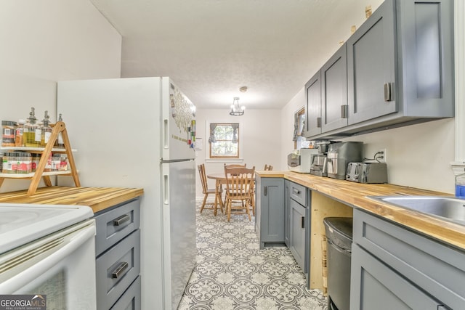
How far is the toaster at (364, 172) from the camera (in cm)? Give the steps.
Opposite edges: (346, 173), (387, 174)
Physical span ≈ 32.0 cm
Apparent span = √((387 − 346)² + (174 − 173)²) = 41 px
Focal length ≈ 200 px
Depth = focal length × physical span ÷ apparent span = 200 × 32.0 ÷ 41 = 156.1 cm
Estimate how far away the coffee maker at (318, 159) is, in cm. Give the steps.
Opposite edges: (321, 142), (318, 175)
Physical span ≈ 36.8 cm
Apparent span = √((321 − 318)² + (175 − 142)²) = 33 px
Depth = focal length × physical span ÷ apparent span = 200 × 36.8 ÷ 33 = 223.0 cm
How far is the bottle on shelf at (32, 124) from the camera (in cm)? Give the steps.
Opposite edges: (31, 107), (31, 147)
Physical span ≈ 22.1 cm
Apparent span = 147 − 107 = 40 px
Depth = focal length × physical span ÷ apparent span = 200 × 22.1 ÷ 40 = 110.5 cm
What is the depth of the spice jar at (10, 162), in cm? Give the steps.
Opposite edges: (9, 152), (9, 173)
Physical span ≈ 11.1 cm
Apparent span = 173 − 152 = 21 px
Depth = focal length × physical span ÷ apparent span = 200 × 11.1 ÷ 21 = 105.7 cm
